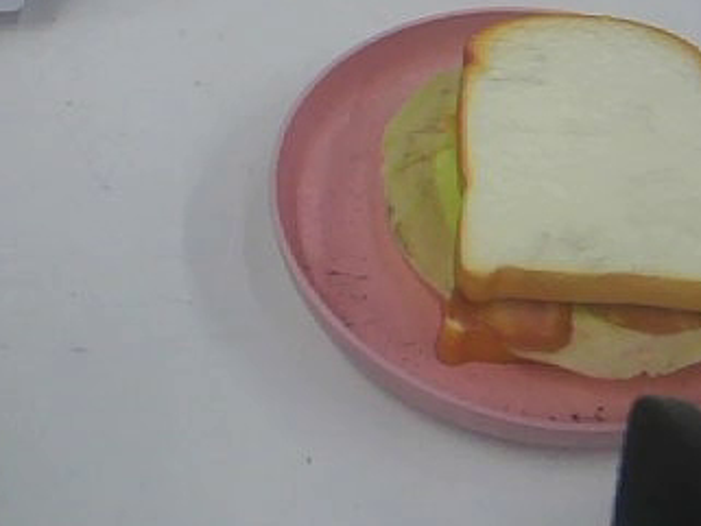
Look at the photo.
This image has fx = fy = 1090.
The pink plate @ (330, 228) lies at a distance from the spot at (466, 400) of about 10.0 centimetres.
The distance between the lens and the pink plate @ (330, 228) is 44.1 centimetres.
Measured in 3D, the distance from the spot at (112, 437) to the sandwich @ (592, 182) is 19.4 centimetres.
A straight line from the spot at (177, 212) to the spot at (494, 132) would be 13.6 centimetres long.
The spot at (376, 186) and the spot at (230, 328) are 8.8 centimetres apart.
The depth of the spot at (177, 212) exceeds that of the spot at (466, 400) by 7.5 centimetres.
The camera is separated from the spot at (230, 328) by 41.7 centimetres.
